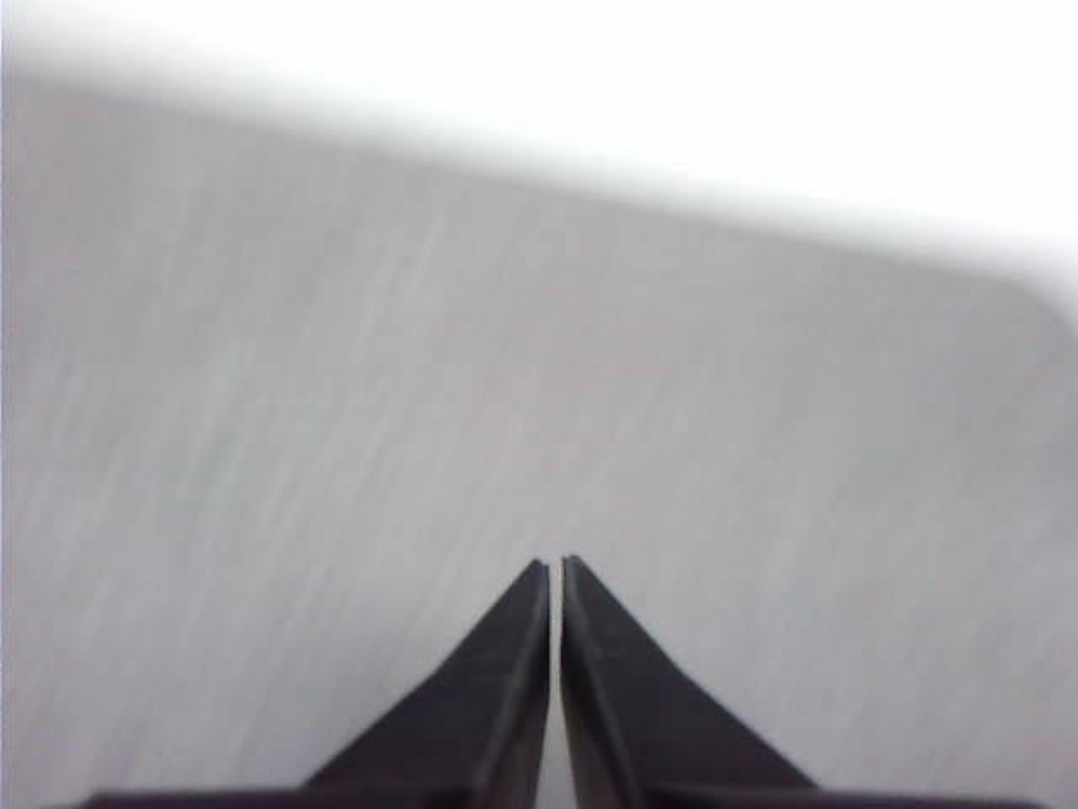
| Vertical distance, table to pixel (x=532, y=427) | 0 centimeters |
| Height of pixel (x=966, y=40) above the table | 17 centimeters |
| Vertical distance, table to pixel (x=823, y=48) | 14 centimeters |
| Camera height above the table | 33 centimeters |
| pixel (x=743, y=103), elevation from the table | 9 centimeters |
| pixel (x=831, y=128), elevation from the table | 9 centimeters |
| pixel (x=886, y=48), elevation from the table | 15 centimeters |
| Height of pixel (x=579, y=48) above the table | 10 centimeters |
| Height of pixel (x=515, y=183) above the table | 0 centimeters |
